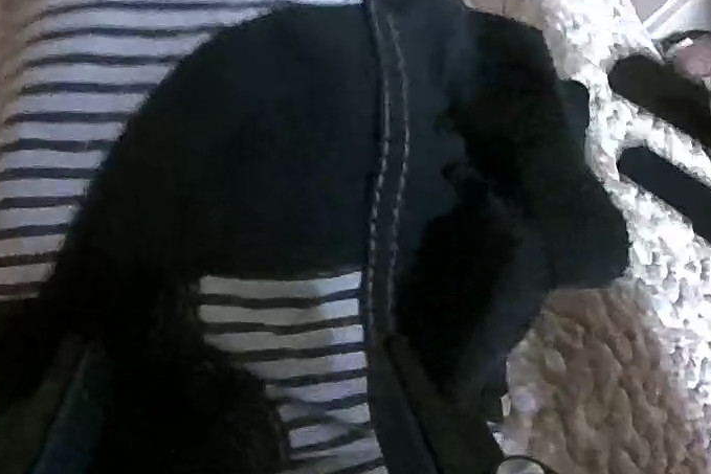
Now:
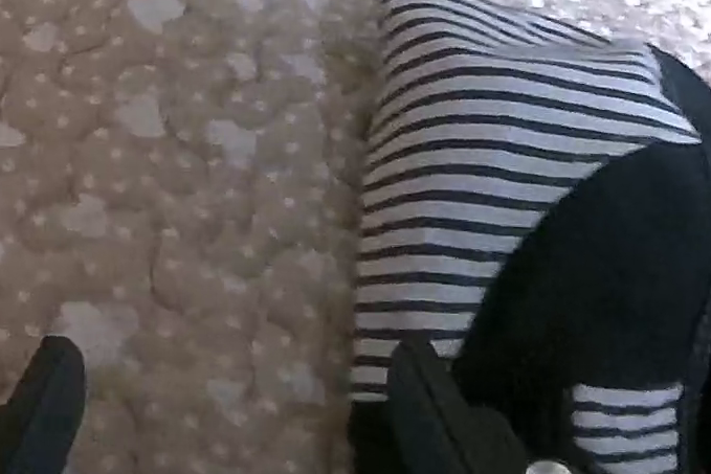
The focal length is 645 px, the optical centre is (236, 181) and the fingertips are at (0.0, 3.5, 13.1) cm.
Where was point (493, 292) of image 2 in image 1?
[97, 183]
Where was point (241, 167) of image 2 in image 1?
out of view
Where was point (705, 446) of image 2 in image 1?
[417, 344]
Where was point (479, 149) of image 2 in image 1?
[72, 38]
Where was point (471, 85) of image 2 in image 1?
out of view
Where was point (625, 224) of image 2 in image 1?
[246, 96]
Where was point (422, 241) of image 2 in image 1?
[17, 137]
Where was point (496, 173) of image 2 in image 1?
[90, 59]
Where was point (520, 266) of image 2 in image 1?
[122, 153]
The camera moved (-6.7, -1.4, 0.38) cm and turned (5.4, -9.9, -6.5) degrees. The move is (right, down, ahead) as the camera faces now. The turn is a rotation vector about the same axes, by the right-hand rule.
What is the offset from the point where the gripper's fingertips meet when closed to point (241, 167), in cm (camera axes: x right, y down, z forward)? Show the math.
Match in image 1: out of view, so can't triangulate
Depth by eye ~ 17.3 cm
Right of the camera = (x - centre x) * depth / focal length = (241 - 236) * 17.3 / 645 = 0.1 cm
Down from the camera = (y - centre y) * depth / focal length = (167 - 181) * 17.3 / 645 = -0.4 cm
Offset = (right, down, depth) - fingertips = (0.1, -0.4, 17.3) - (0.0, 3.5, 13.1) = (0.1, -3.9, 4.2) cm
Between the fingers? no
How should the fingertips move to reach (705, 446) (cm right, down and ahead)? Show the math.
Match in image 1: (417, 344)
Lens distortion: too large to triangulate
Depth by eye ~ 13.0 cm
Right of the camera ~ 12.7 cm
Down from the camera ~ 7.2 cm
Offset = (right, down, depth) - fingertips = (12.7, 7.2, 13.0) - (0.0, 3.5, 13.1) = (12.7, 3.7, -0.1) cm
Between the fingers? no
